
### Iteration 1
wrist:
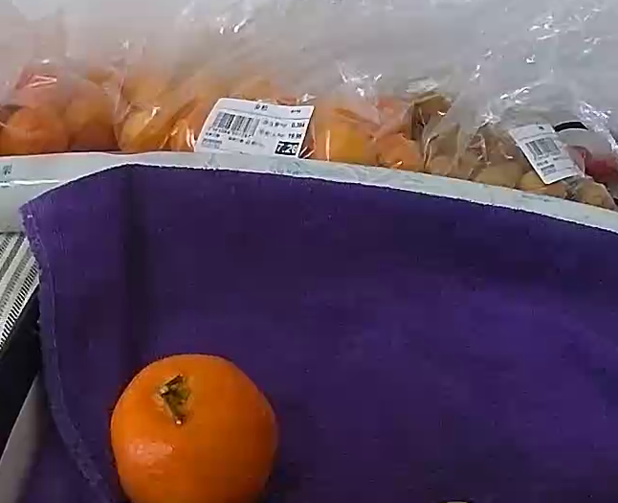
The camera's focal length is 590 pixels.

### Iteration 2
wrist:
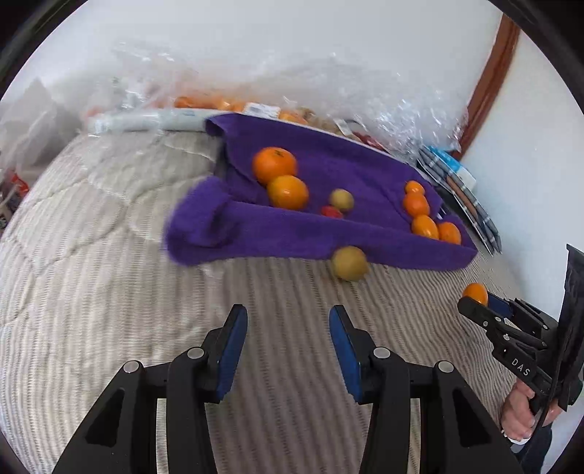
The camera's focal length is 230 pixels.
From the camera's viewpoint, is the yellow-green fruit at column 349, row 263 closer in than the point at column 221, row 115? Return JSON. {"result": true}
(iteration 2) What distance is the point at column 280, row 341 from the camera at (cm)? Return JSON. {"result_cm": 12.7}
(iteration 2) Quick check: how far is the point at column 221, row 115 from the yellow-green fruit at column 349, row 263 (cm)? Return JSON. {"result_cm": 23.0}
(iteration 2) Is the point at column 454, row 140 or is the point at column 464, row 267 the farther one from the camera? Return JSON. {"result": "point at column 454, row 140"}
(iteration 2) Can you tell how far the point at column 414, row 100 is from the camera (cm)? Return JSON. {"result_cm": 31.3}
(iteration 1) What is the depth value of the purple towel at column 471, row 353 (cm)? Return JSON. {"result_cm": 20.0}
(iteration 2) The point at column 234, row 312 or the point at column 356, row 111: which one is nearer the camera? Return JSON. {"result": "point at column 234, row 312"}
